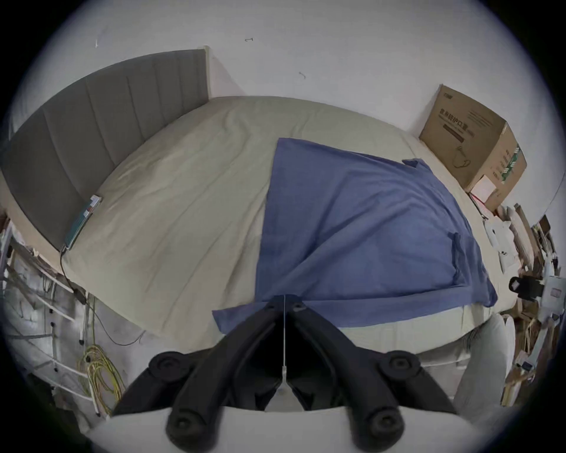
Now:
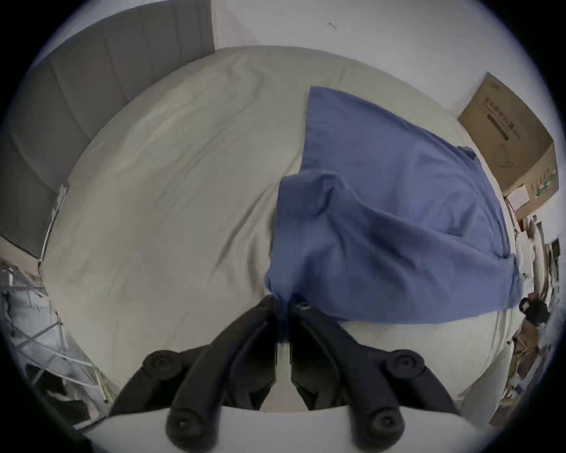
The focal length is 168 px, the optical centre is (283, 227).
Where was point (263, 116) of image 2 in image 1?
[248, 161]
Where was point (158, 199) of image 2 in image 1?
[190, 204]
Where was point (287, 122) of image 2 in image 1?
[262, 164]
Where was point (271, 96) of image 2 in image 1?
[253, 147]
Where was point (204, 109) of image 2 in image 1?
[211, 156]
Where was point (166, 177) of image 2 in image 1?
[194, 194]
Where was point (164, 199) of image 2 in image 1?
[194, 204]
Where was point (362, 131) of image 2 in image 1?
[307, 164]
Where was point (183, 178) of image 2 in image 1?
[205, 194]
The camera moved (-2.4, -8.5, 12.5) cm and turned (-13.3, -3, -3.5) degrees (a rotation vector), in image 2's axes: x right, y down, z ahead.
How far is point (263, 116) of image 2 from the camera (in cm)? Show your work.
Match in image 1: (248, 161)
Lens distortion: too large to triangulate
Estimated depth ~ 19.0 cm
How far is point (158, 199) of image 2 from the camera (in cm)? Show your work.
Match in image 1: (190, 204)
Lens distortion: too large to triangulate
Estimated depth ~ 13.6 cm
